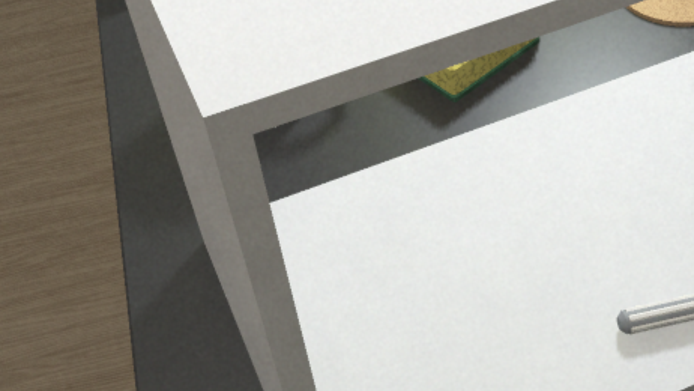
(1) Seen from the camera, which is farther off, the surface at <600, 26> or the surface at <226, 38>?
Solution: surface at <600, 26>
(2) Length of the straight line joining the surface at <600, 26> and the surface at <404, 118>, in cm? Digits only.
Solution: 17.0
(3) Which lies at the greater depth: the surface at <235, 133> or the surface at <419, 212>?
Solution: surface at <419, 212>
(4) Tell me the distance from the viewpoint to the surface at <404, 118>. Report lengths in cm. Digits only.
Solution: 79.6
(5) The surface at <226, 38> is how far from the surface at <461, 140>, in cm? Digits only.
Solution: 39.3
